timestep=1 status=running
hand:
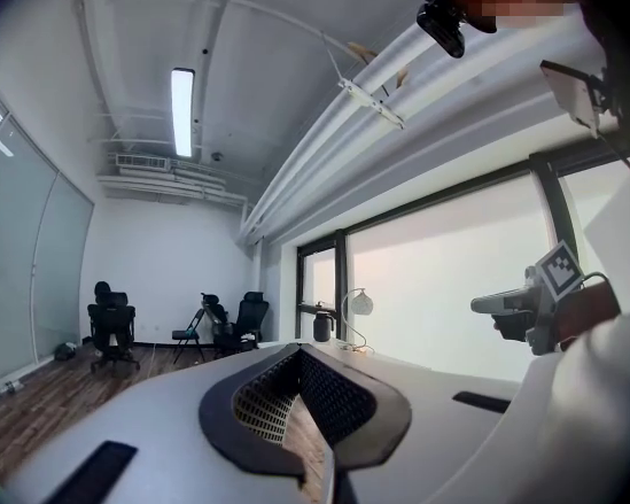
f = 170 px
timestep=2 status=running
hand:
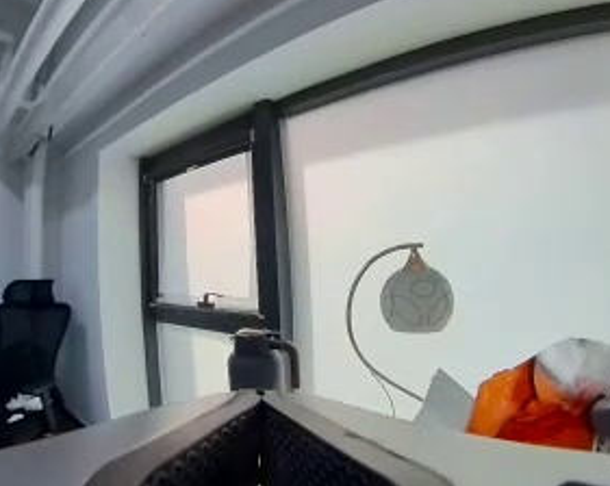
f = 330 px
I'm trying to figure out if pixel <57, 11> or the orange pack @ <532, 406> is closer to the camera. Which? the orange pack @ <532, 406>
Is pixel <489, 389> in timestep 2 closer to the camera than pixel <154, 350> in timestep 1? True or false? true
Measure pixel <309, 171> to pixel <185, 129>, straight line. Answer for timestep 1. roughly 154cm
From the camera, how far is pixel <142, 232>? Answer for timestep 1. roughly 218cm
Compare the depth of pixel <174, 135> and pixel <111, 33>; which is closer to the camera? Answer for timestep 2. pixel <111, 33>
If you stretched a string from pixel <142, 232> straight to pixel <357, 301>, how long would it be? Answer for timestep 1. roughly 347cm
